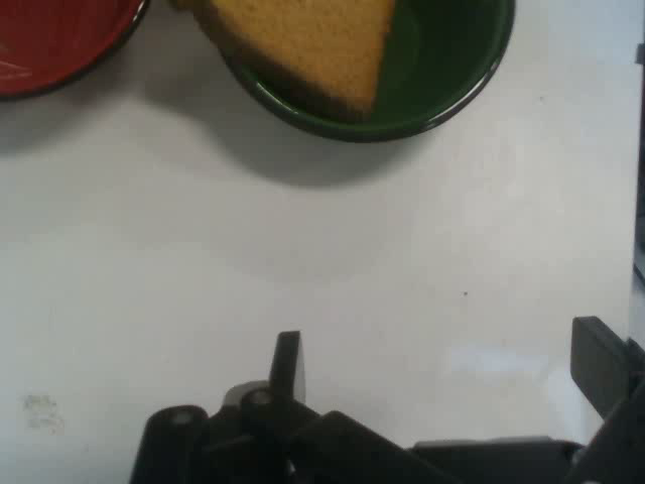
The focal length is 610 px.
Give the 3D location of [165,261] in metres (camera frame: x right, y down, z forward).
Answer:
(-0.091, 0.012, 0.352)

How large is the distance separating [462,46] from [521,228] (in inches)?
4.36

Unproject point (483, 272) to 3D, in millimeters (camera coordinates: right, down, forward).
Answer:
(94, 19, 360)

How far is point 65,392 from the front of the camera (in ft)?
1.123

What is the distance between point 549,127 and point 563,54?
4.7 centimetres

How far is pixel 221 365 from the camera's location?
1.141 ft

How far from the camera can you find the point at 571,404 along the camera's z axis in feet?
1.164

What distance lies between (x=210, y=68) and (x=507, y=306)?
0.225m

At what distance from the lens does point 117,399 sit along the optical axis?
343 mm

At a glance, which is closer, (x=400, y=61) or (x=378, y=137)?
(x=378, y=137)

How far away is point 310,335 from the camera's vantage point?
351 mm

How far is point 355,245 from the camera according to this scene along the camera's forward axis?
1.175 feet

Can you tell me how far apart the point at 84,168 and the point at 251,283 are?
0.117m

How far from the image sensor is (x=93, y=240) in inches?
13.83

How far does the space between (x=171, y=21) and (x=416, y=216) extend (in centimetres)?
18.6

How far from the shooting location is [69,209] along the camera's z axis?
0.352 metres

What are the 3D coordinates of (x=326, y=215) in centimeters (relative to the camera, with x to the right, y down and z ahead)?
(0.2, -1.5, 35.9)

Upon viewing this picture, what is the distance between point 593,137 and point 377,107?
0.436ft

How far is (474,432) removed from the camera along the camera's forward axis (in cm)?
35.1
